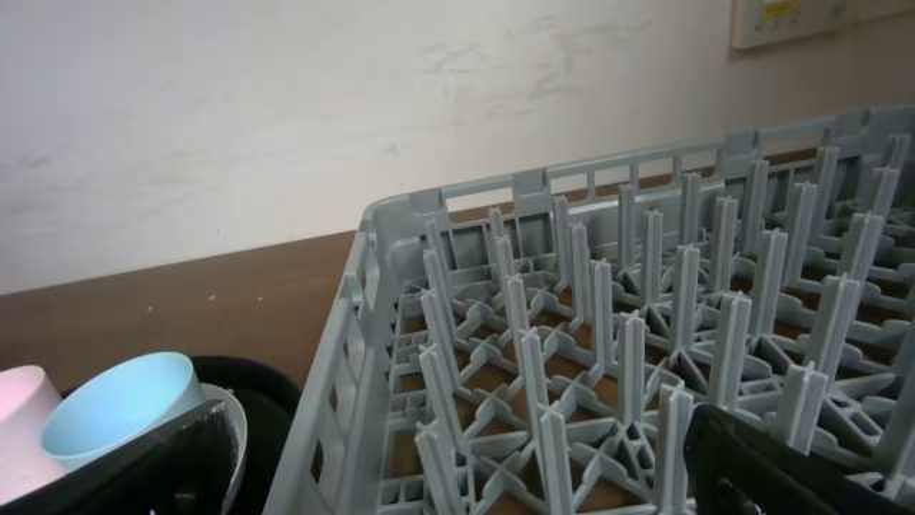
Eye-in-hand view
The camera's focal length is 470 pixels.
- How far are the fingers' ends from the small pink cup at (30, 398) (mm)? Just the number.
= 303
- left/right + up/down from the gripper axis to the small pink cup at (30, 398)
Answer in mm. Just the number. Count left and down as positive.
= [246, 114]
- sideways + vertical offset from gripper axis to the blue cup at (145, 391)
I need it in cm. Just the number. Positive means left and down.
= [19.3, 12.4]
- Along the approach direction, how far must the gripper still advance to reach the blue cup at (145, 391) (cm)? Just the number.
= 15.2
